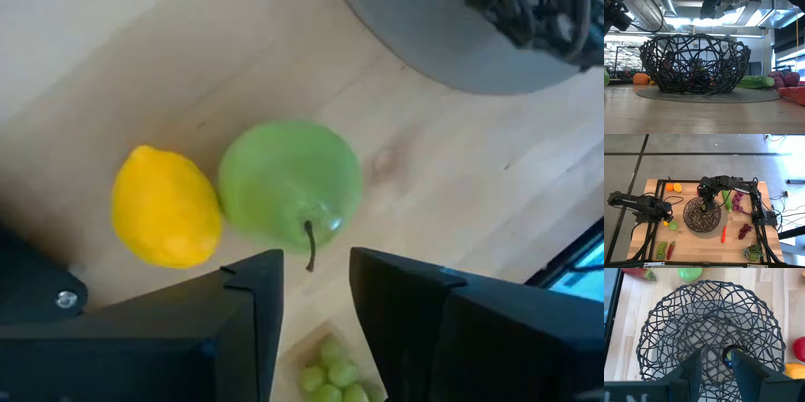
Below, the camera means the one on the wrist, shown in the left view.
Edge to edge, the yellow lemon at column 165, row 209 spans 54 mm.
